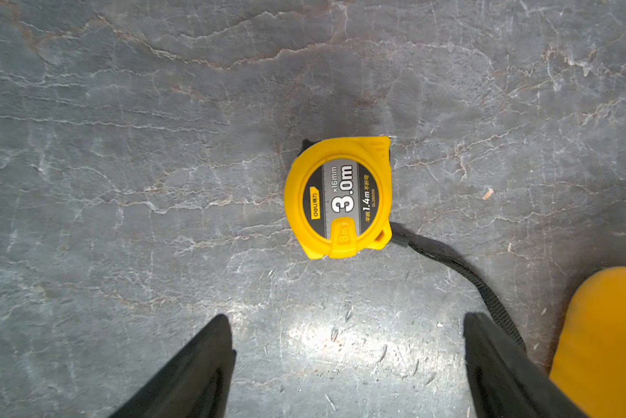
Can you tell whether the glossy yellow tape measure near (339, 181) is broader than 3 cm? (yes/no)
Answer: Yes
Give me the direct distance from the glossy yellow tape measure near (339, 181) to the black strap near (405, 239). Answer in a sentence.
Answer: It comes to 6.8 cm.
Which one is more in the foreground, the black strap near (405, 239) or the glossy yellow tape measure near (339, 181)? Answer in a sentence.
Answer: The nearer one is the glossy yellow tape measure.
